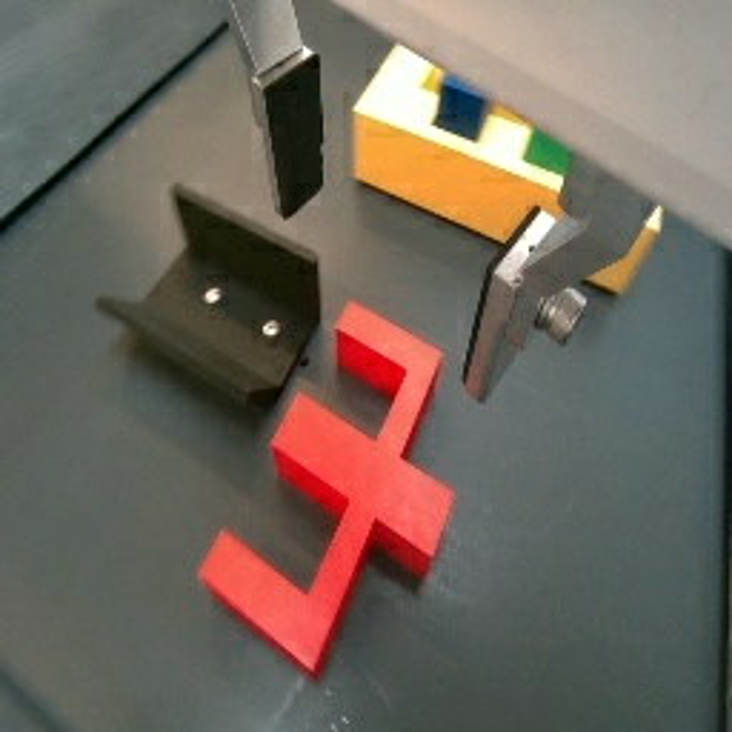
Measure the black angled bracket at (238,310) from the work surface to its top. 4.7 cm.
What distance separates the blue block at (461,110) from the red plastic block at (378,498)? 22.7 cm.
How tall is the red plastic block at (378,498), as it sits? 3.0 cm.
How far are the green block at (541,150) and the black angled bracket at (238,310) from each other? 23.6 cm.
